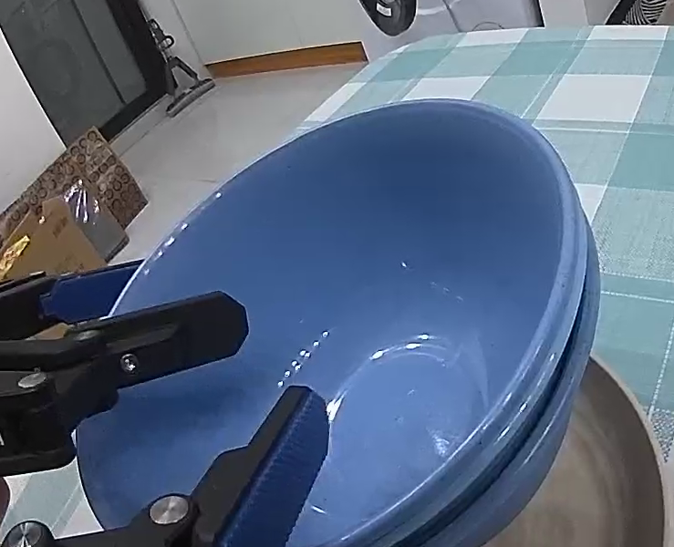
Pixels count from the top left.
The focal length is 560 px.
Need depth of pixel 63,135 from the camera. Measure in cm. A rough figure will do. 228
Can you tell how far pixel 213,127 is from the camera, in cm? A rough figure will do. 215
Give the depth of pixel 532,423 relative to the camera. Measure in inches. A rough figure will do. 4
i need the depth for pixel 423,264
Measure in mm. 209
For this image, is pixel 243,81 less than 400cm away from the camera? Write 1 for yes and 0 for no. 1
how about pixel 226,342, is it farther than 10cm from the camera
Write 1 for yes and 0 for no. 1
